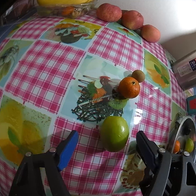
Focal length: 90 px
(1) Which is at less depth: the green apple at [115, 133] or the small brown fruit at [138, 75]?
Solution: the green apple
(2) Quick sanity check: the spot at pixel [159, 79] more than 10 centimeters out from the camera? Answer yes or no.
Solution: yes
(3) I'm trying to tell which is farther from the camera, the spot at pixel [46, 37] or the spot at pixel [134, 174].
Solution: the spot at pixel [46, 37]
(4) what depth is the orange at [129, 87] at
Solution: 13.3 centimeters
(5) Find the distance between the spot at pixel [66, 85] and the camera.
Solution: 13.7 centimeters
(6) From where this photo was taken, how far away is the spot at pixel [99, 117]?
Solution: 13.7 centimeters
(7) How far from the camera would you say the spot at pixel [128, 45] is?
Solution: 19.7 centimeters
